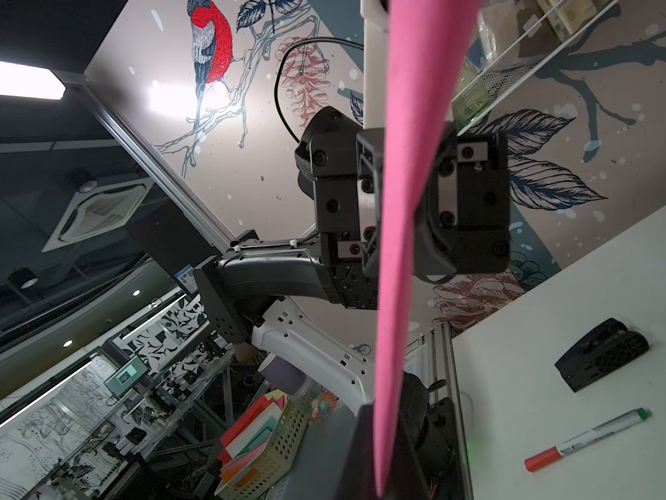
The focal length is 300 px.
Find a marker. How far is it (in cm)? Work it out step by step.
Position in the image: (589, 440)
Edges: (525, 467), (649, 410)
Size in pixels = √((649 − 525)² + (467 − 410)²) = 136 px
Real size ≈ 14.6 cm
Distance = focal length × real size / size in pixels = 300 × 14.6 / 136 = 32.2 cm
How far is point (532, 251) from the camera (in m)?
0.671
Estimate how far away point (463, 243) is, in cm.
15.0
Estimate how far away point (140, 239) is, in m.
0.782
